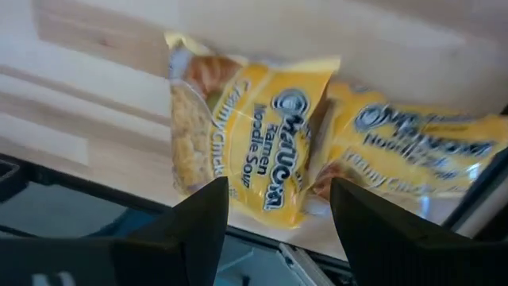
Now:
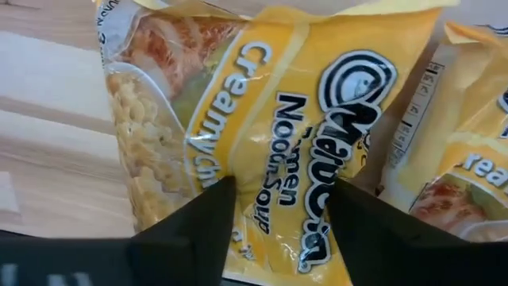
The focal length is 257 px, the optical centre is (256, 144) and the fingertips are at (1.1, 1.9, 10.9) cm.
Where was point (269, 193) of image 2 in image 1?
[251, 166]
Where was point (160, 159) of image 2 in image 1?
[195, 131]
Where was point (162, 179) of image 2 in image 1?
[194, 142]
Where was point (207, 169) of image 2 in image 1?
[218, 143]
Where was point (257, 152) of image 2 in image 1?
[244, 136]
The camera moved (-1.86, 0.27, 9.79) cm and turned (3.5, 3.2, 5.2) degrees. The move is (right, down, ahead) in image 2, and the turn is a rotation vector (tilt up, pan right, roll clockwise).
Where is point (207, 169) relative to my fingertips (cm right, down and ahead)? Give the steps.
In image 1: (218, 143)
Lens distortion: small
Without the rotation = (218, 143) rotated by (-3.5, -3.2, -5.2) degrees = (204, 163)
Disparity in y = 163 − 169 = -6 px, too small to triangulate
Depth ≈ 9.5 cm
Right of the camera = (x − centre x) × depth / focal length = (207 − 256) × 9.5 / 257 = -1.8 cm
Down from the camera = (y − centre y) × depth / focal length = (169 − 144) × 9.5 / 257 = 0.9 cm
From the fingertips = (right, down, depth) − fingertips = (-1.8, 0.9, 9.5) − (1.1, 1.9, 10.9) = (-2.9, -1.0, -1.4) cm
If I closed now, would that point be between the fingertips? maybe
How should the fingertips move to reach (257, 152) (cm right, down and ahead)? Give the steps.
In image 1: (244, 136)
Lens distortion: small
Without the rotation = (244, 136) rotated by (-3.5, -3.2, -5.2) degrees = (230, 153)
Disparity in x = 230 − 257 = -27 px
Pixels from centre = 230 − 256 = -26 px
Depth = (focal length × move right − pixels from centre × move ahead) / disparity = (257 × (-1.86) − (-26) × 9.79) / (-27) = (-478.02 − (-254.54)) / (-27) = -223.48 / (-27) = 8.3 cm
Right of the camera = (x − centre x) × depth / focal length = (257 − 256) × 8.3 / 257 = 0.0 cm
Down from the camera = (y − centre y) × depth / focal length = (152 − 144) × 8.3 / 257 = 0.3 cm
From the fingertips = (right, down, depth) − fingertips = (0.0, 0.3, 8.3) − (1.1, 1.9, 10.9) = (-1.1, -1.6, -2.6) cm
If I closed now, would that point be between the fingertips? no
